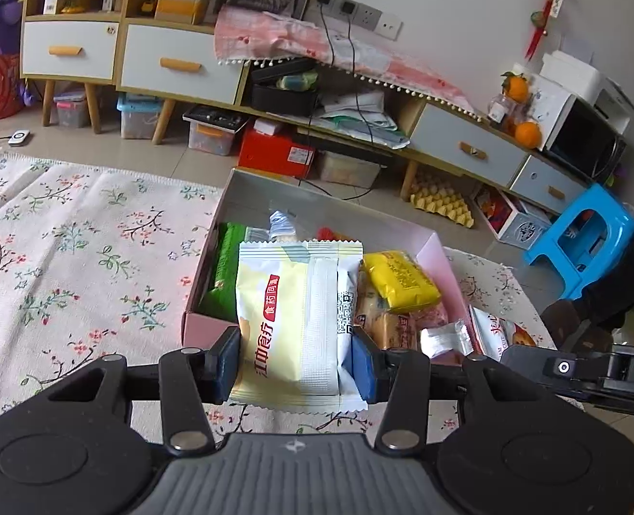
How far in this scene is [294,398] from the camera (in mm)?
130

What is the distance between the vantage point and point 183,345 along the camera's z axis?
243mm

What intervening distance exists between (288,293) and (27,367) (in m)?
0.202

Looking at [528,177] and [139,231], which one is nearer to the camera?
[139,231]

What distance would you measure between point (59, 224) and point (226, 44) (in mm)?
764

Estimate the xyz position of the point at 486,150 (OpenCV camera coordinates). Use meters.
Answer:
(0.587, -0.363, 1.097)

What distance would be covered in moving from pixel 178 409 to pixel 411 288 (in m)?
0.263

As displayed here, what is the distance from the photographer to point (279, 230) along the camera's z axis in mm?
295

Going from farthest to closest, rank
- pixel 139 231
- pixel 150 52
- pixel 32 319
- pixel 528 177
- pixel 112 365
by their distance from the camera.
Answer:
1. pixel 528 177
2. pixel 150 52
3. pixel 139 231
4. pixel 32 319
5. pixel 112 365

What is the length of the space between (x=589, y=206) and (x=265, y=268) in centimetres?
141.1

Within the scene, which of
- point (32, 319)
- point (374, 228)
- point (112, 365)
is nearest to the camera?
point (112, 365)

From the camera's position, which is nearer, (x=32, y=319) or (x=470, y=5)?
(x=32, y=319)

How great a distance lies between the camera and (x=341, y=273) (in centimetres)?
13.7

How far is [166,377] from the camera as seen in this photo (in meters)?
0.082

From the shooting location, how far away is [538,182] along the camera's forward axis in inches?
46.66

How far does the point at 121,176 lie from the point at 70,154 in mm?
755

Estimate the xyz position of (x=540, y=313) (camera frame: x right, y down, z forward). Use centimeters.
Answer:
(77.2, 19.5, 105.6)

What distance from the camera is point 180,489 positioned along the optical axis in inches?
1.79

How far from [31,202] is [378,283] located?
358mm

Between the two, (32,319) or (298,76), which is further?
(298,76)

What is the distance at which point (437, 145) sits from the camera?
3.559 feet

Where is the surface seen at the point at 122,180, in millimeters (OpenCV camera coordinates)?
(-211, -84, 346)

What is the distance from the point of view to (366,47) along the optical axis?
0.934 metres
